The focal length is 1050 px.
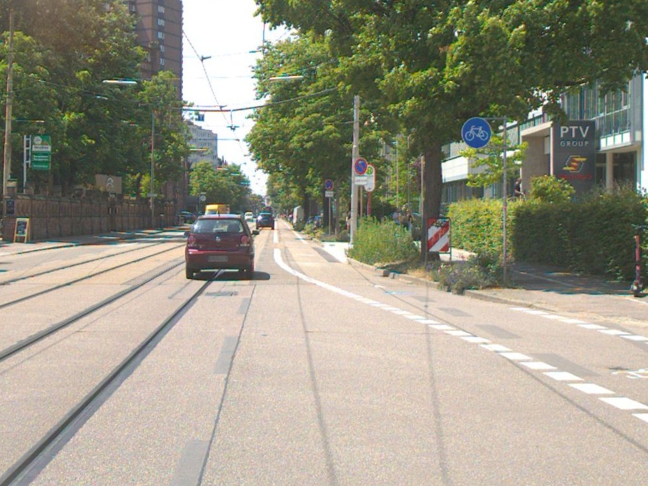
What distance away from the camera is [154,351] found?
12229mm

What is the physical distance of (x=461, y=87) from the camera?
69.9 feet

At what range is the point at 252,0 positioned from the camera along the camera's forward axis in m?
28.3

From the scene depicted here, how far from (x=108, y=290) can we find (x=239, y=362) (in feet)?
36.9

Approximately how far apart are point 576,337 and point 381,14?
16.8 meters

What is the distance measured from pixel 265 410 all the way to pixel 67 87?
186ft

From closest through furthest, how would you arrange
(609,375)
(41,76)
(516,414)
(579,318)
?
(516,414)
(609,375)
(579,318)
(41,76)

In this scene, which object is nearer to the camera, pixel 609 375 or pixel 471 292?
pixel 609 375

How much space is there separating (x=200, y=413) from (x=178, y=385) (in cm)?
139

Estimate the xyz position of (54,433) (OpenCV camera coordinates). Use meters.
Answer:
(-1.91, 1.29, 7.34)

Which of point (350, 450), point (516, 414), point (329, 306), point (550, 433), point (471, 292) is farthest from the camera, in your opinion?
point (471, 292)

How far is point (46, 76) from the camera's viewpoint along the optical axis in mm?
55284

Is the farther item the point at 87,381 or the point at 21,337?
the point at 21,337

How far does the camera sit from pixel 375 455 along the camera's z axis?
671cm

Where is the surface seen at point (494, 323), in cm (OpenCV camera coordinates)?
(240, 108, 1506)

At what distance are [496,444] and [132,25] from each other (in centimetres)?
7353

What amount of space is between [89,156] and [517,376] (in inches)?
2688

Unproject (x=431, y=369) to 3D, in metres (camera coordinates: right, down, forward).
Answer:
(1.05, 1.18, 10.43)

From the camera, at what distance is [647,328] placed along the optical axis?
14624 millimetres

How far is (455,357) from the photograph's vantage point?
1142 cm

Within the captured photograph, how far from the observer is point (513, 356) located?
11571mm

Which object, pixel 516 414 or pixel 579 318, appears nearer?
pixel 516 414

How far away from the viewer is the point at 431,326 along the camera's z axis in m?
14.5
